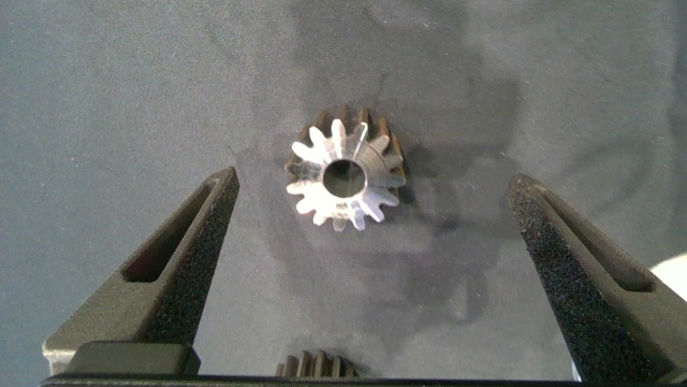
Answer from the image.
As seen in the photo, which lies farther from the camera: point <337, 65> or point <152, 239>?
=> point <337, 65>
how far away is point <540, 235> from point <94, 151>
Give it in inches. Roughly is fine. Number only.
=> 7
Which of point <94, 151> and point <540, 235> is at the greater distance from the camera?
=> point <94, 151>
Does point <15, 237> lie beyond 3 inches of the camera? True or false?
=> True.
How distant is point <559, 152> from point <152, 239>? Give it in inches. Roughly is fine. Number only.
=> 6
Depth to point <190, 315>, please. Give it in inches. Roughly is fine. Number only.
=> 3
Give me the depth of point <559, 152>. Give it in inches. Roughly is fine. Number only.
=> 6
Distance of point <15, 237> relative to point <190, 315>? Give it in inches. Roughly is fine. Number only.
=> 6
